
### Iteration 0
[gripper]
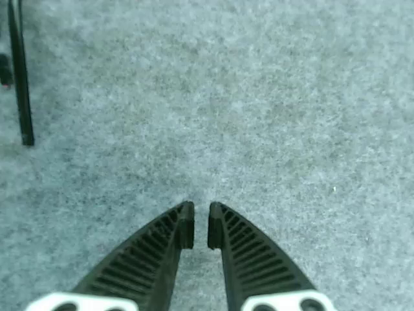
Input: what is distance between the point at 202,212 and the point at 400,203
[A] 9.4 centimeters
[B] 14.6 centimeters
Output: [A]
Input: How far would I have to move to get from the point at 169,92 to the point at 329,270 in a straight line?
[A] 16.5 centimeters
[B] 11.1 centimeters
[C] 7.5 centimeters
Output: [B]

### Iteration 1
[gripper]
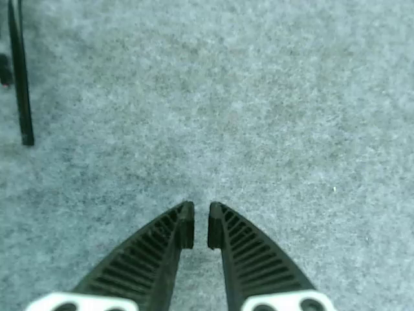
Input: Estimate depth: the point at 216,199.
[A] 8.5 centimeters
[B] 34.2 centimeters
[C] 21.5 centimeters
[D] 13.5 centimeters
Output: [D]
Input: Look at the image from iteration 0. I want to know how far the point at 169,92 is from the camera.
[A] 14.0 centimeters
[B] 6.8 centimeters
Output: [A]
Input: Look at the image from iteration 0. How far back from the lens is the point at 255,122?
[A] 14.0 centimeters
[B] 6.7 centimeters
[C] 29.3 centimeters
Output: [A]
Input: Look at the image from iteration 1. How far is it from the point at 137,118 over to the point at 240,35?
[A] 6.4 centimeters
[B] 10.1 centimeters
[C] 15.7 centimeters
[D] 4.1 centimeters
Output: [A]
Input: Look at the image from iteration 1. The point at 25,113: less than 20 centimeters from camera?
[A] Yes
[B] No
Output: [A]
